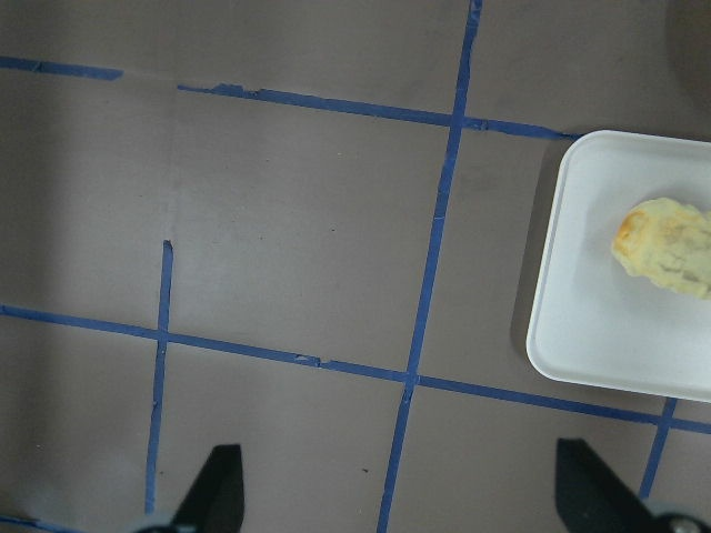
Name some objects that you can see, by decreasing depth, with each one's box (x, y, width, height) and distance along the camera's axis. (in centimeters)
white plastic tray: [527, 131, 184, 271]; 46.3 cm
pale yellow bread: [612, 198, 99, 101]; 40.6 cm

